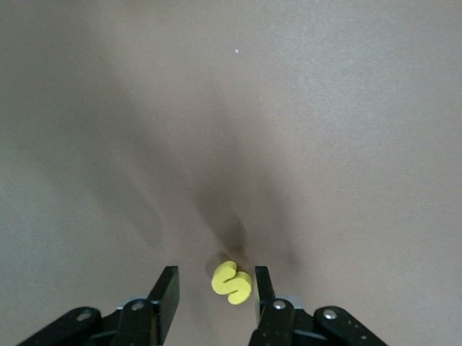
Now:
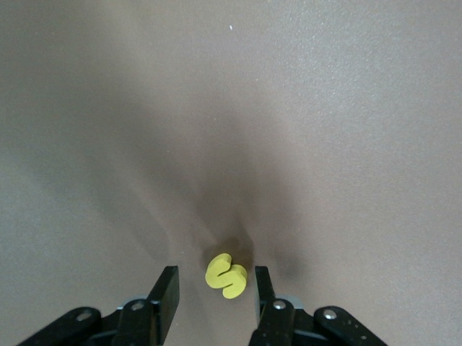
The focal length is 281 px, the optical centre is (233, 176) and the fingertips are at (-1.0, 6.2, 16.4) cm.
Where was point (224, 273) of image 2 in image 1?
[230, 280]
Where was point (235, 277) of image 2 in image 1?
[240, 283]
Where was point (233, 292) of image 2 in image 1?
[238, 298]
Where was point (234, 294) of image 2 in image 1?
[239, 300]
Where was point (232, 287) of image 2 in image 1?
[237, 294]
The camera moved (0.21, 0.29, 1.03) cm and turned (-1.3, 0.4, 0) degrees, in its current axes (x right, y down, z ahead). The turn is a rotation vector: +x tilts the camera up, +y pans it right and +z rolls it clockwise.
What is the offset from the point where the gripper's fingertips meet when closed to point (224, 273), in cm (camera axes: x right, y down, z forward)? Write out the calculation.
Match in image 1: (230, 280)
Lens distortion: small
Corrected for the turn = (230, 280) rotated by (1.3, -0.4, 0) degrees = (228, 273)
Disparity in x = 228 − 224 = 4 px, too small to triangulate
Estimated depth ≈ 15.9 cm
Right of the camera = (x − centre x) × depth ÷ focal length = (224 − 233) × 15.9 ÷ 281 = -0.5 cm
Down from the camera = (y − centre y) × depth ÷ focal length = (273 − 176) × 15.9 ÷ 281 = 5.5 cm
From the fingertips = (right, down, depth) − fingertips = (-0.5, 5.5, 15.9) − (-1.0, 6.2, 16.4) = (0.5, -0.7, -0.5) cm
Between the fingers? yes
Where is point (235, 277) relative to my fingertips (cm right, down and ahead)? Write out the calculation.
Match in image 1: (240, 283)
Lens distortion: small
Corrected for the turn = (240, 283) rotated by (1.3, -0.4, 0) degrees = (238, 276)
Disparity in x = 238 − 235 = 3 px, too small to triangulate
Estimated depth ≈ 15.9 cm
Right of the camera = (x − centre x) × depth ÷ focal length = (235 − 233) × 15.9 ÷ 281 = 0.1 cm
Down from the camera = (y − centre y) × depth ÷ focal length = (277 − 176) × 15.9 ÷ 281 = 5.7 cm
From the fingertips = (right, down, depth) − fingertips = (0.1, 5.7, 15.9) − (-1.0, 6.2, 16.4) = (1.1, -0.5, -0.5) cm
Between the fingers? yes
